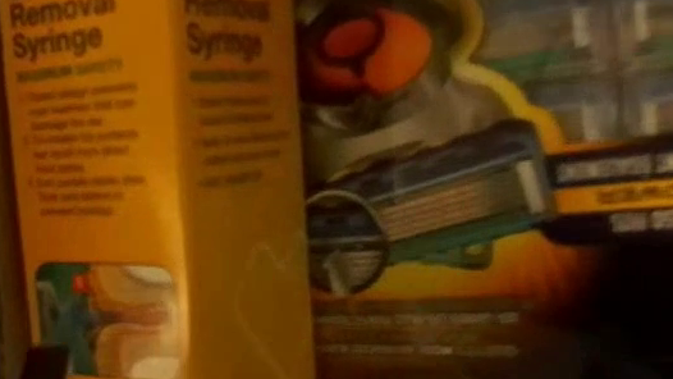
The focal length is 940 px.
(1) Work out how far the spot at pixel 1,368 is from the camera's viewpoint. (Unit: centimetres)
Solution: around 17.9cm
(2) quick q: the spot at pixel 211,209 under 20cm from the cam?
Solution: yes
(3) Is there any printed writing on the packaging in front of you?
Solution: Yes, there is.
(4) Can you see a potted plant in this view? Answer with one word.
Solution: No
(5) What distance is the yellow box at pixel 151,108 from the camera at in centimetres?
Solution: around 16.9cm
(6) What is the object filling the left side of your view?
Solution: It is a yellow box labelled as a removal syringe.
(7) Find the distance between the spot at pixel 168,375 and the camera. (Unit: centimetres)
Solution: around 17.1cm
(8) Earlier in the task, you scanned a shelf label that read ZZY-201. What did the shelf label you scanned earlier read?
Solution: ZZY-201
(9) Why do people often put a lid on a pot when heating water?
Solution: A lid keeps the heat in, so the water boils faster.
